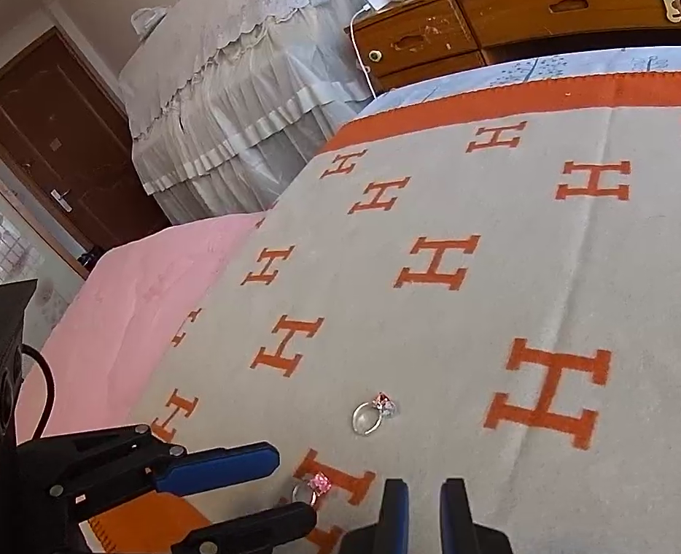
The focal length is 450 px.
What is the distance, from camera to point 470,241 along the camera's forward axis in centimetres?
25.6

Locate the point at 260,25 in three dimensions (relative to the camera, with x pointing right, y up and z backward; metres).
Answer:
(-0.283, 0.810, -1.249)

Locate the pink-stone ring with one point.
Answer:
(315, 487)

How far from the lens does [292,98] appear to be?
1290mm

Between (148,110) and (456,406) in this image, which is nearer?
(456,406)

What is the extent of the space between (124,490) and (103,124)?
3.507 m

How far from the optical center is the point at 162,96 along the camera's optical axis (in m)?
1.823

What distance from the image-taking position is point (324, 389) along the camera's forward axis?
0.236 metres

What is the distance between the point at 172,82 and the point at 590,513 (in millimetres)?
2045

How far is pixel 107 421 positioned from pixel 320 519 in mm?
710

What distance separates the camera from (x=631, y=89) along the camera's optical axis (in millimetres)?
296

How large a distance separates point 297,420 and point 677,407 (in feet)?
0.607

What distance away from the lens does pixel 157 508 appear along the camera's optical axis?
25.0 centimetres

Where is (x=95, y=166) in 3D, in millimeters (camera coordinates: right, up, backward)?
(-1847, 905, -2923)

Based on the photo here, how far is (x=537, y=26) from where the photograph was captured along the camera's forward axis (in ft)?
2.722

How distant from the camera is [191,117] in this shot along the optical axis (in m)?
1.638

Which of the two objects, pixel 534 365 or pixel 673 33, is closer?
pixel 534 365

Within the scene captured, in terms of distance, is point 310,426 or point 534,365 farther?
point 310,426
